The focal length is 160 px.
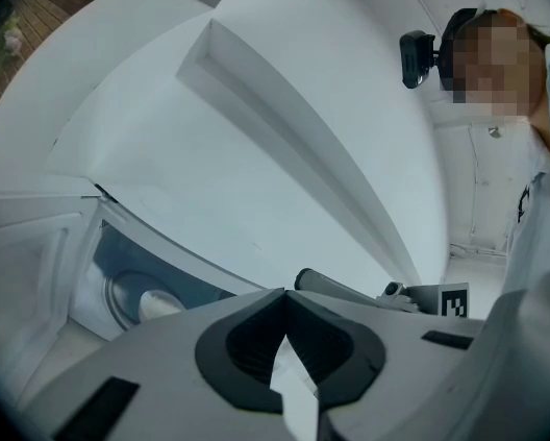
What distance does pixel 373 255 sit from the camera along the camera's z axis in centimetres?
92.0

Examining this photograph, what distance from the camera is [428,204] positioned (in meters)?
1.02

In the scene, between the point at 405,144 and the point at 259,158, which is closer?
the point at 259,158

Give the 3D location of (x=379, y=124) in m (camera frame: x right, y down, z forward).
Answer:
(0.483, -0.442, 0.560)

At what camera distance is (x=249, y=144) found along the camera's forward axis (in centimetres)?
49.5

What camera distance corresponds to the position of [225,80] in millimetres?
417

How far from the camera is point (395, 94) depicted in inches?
24.84

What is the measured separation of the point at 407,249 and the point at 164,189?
132.4 cm

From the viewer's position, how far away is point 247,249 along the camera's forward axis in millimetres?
543

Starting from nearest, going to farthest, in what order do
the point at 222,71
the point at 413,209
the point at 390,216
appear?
the point at 222,71
the point at 390,216
the point at 413,209

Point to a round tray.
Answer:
[120, 295]

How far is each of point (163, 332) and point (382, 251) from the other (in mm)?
1246

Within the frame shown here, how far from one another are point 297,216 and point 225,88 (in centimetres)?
54.3

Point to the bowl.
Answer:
(160, 305)

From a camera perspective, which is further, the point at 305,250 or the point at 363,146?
the point at 305,250

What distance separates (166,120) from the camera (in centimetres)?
37.2

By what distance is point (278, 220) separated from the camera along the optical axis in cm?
58.2

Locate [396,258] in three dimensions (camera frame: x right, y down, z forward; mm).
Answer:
(1015, 336, 1102)

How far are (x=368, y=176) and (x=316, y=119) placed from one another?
307mm
